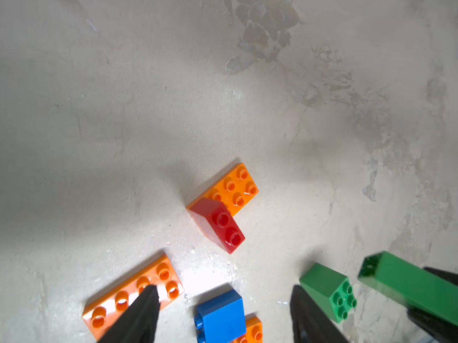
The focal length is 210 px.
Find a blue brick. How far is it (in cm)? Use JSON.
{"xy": [220, 319], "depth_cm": 17.1}
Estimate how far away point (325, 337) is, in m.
0.066
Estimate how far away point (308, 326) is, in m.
0.078
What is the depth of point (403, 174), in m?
0.324
